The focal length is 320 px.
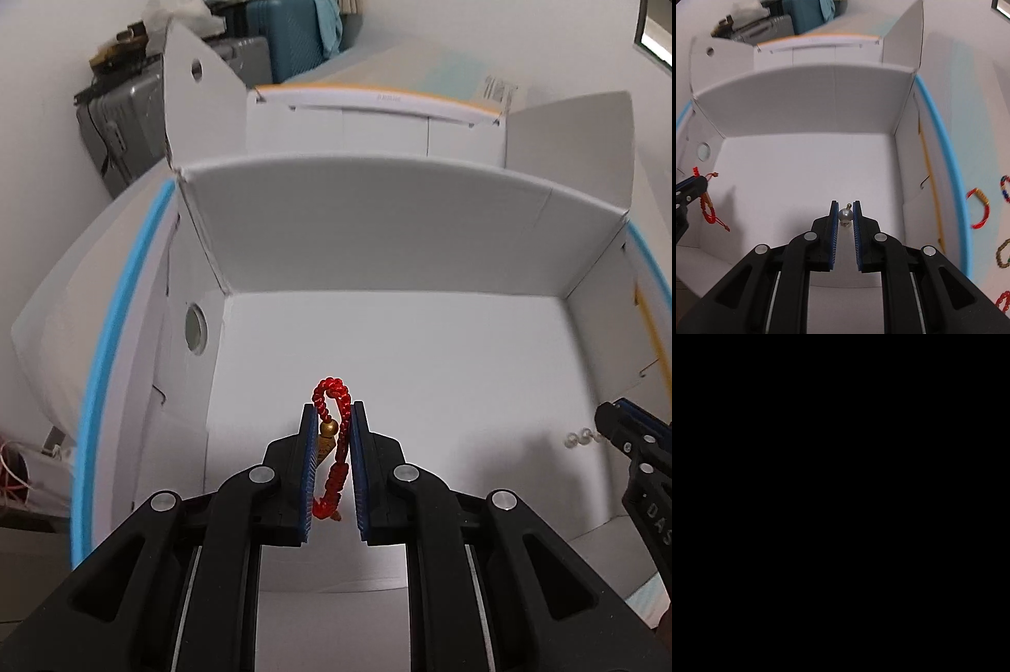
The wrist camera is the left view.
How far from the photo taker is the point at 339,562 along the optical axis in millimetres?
160

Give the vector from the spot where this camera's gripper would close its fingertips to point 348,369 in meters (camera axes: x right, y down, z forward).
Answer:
(0.011, -0.013, 0.093)

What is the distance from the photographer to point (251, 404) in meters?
0.209

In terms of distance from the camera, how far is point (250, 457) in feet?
0.628

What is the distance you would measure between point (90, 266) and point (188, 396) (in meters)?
0.228

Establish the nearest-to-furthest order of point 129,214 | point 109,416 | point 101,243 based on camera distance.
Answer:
point 109,416, point 101,243, point 129,214

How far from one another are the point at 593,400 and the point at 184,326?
1.072 ft

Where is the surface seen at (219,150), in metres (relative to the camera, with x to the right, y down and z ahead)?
(-0.094, -0.151, 0.215)

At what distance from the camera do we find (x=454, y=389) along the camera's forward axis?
0.709 feet

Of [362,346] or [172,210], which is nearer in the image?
[172,210]

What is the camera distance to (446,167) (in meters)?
0.157

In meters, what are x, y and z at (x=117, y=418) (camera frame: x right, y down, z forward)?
(-0.085, 0.032, 0.099)

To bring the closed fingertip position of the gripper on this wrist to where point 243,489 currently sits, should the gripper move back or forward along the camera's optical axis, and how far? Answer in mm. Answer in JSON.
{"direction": "back", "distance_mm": 63}

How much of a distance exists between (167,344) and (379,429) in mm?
140

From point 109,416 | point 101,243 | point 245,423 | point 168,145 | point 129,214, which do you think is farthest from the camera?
point 129,214

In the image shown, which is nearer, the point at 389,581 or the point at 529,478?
the point at 389,581

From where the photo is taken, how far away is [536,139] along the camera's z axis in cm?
27.0

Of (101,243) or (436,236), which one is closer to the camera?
(436,236)

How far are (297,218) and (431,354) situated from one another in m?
0.136

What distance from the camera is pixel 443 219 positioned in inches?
7.49

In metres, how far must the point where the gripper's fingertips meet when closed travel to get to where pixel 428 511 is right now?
0.074

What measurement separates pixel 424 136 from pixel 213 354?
0.353 m

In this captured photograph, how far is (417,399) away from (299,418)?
8.2 cm

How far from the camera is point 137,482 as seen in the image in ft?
0.355

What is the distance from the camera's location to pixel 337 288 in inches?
9.89

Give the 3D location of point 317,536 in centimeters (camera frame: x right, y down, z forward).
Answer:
(-1.1, 12.3, 16.8)

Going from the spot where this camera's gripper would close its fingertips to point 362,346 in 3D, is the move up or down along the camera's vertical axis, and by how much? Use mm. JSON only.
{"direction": "up", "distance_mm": 28}
